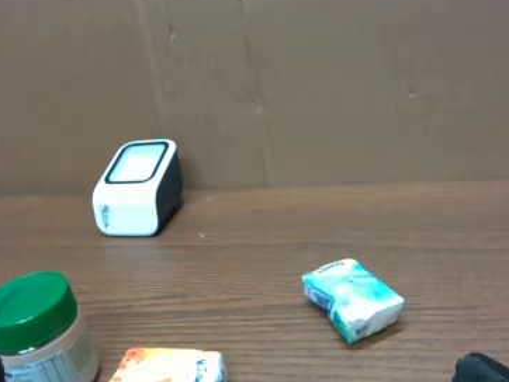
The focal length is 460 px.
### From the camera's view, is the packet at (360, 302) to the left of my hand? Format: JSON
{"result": false}

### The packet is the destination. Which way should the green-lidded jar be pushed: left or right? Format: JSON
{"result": "right"}

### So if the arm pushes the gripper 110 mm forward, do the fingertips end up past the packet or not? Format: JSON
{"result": false}

